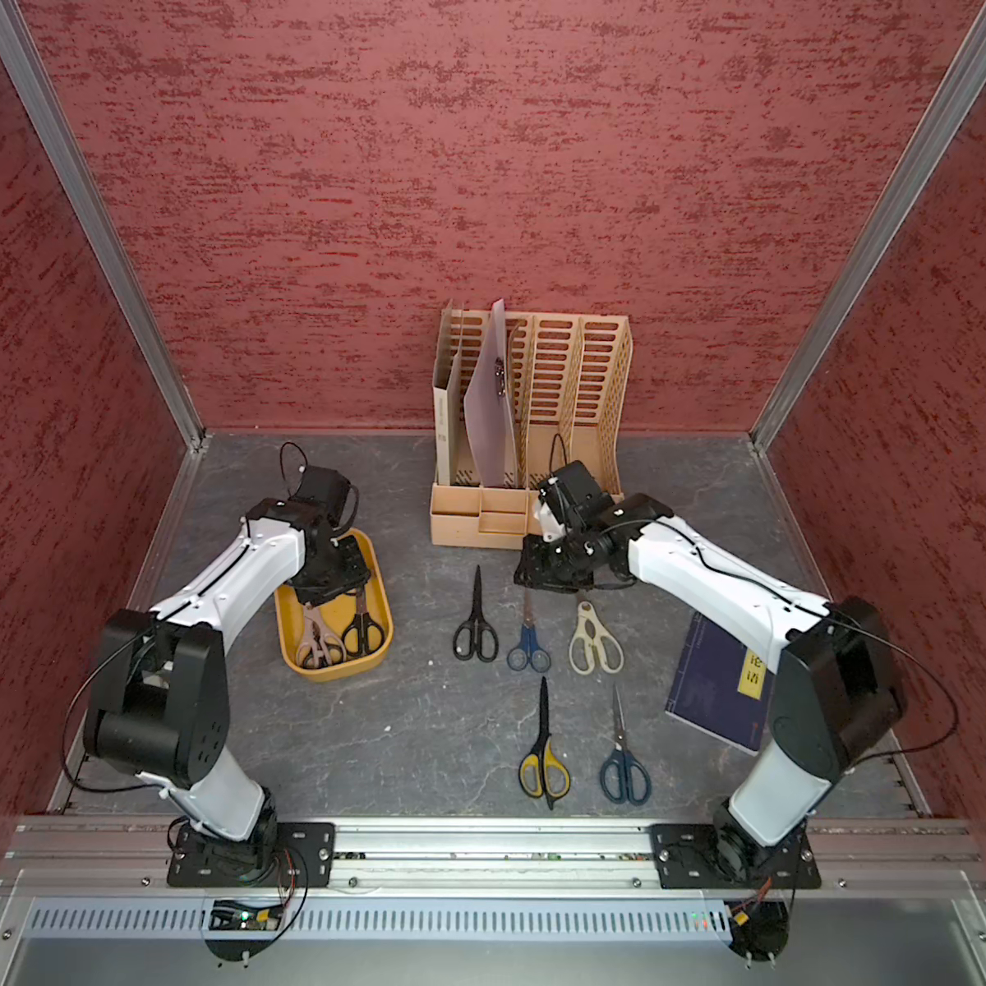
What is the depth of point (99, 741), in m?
0.47
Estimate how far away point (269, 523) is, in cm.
63.4
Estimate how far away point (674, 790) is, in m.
0.81
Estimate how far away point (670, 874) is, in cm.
74.3
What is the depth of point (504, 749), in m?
0.84
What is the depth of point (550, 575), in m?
0.78
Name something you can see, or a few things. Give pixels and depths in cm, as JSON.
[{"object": "blue handled small scissors", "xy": [529, 650], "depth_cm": 93.3}, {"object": "dark blue handled scissors", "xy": [622, 776], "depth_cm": 81.4}, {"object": "cream handled kitchen scissors", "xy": [593, 642], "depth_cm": 93.3}, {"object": "yellow black handled scissors", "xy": [542, 774], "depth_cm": 81.4}, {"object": "beige plastic file organizer", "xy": [489, 453], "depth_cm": 107.0}, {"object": "aluminium base rail", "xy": [426, 866], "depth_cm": 75.1}]
